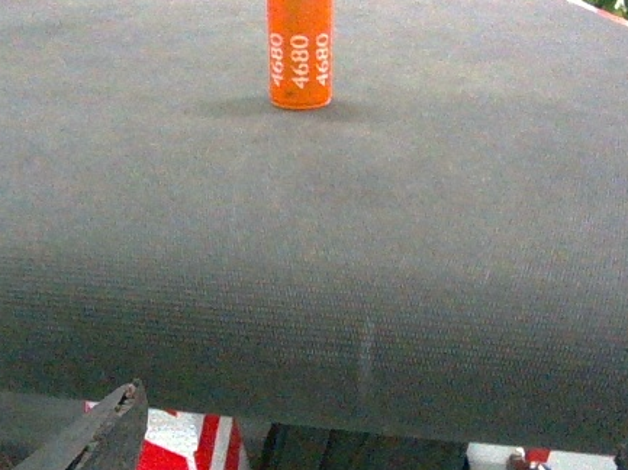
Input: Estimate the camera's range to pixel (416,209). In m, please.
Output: 0.283 m
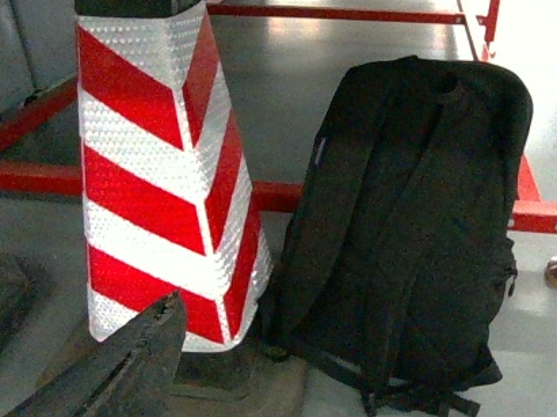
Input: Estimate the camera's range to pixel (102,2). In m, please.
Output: 0.539 m
